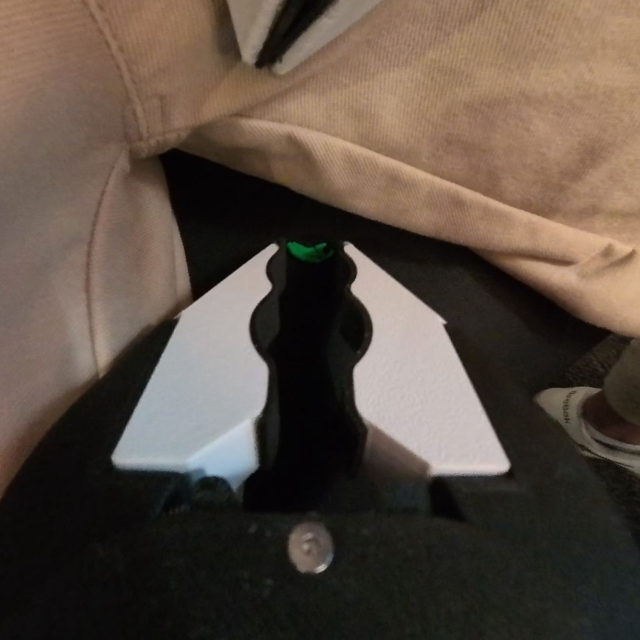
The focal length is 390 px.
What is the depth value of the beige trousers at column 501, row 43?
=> 8 centimeters
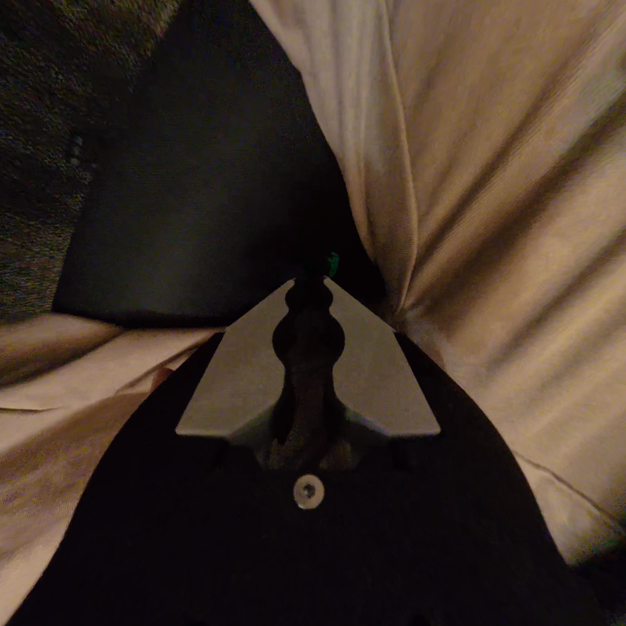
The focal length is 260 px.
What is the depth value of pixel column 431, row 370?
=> 8 centimeters
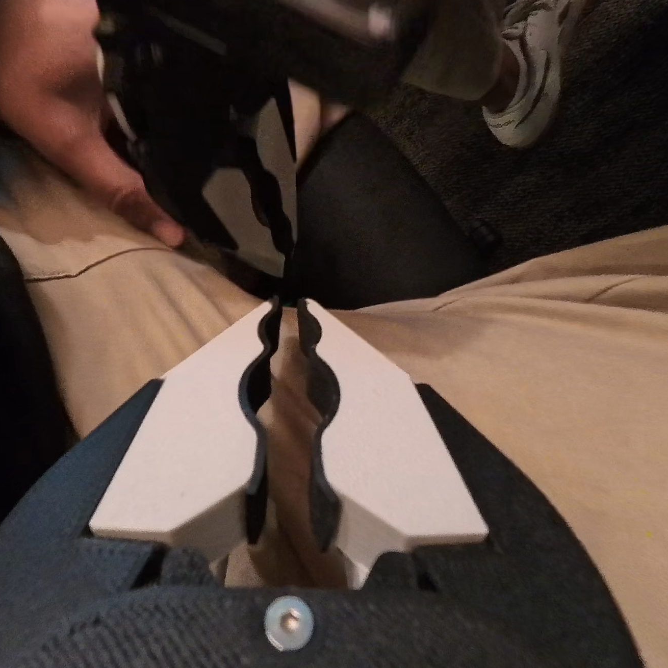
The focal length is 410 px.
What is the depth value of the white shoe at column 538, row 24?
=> 67 centimeters
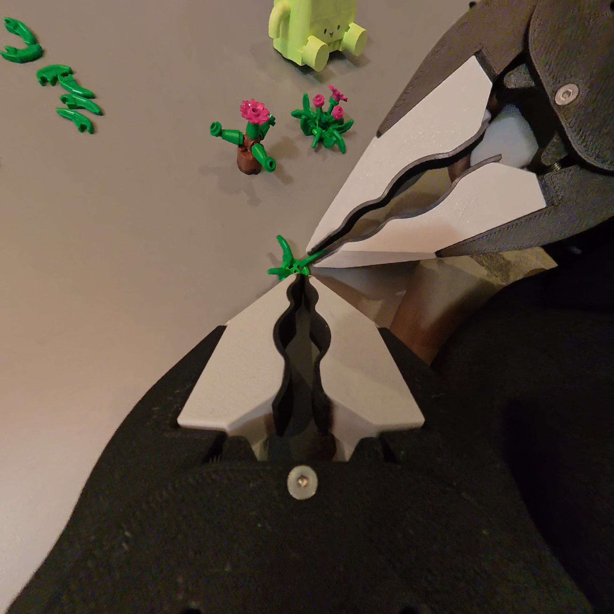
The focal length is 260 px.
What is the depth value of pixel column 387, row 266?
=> 18 centimeters
